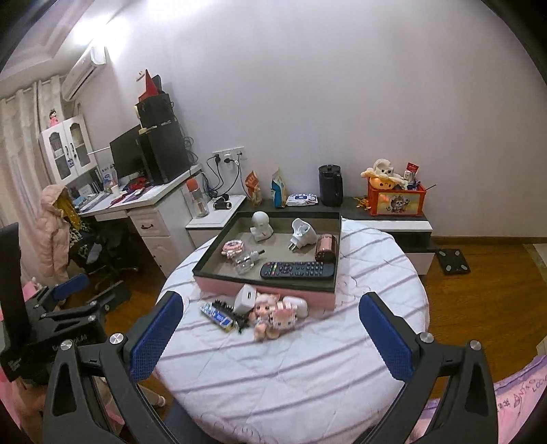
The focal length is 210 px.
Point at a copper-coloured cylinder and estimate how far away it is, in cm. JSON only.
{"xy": [327, 248], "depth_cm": 41.0}
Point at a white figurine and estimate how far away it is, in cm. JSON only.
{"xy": [261, 225], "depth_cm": 52.0}
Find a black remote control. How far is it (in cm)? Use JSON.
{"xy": [297, 270], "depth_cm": 41.4}
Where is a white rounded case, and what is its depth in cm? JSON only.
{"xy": [297, 302], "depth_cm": 32.9}
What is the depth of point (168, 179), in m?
1.192
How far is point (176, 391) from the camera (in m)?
0.252
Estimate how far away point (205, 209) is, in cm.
135.6
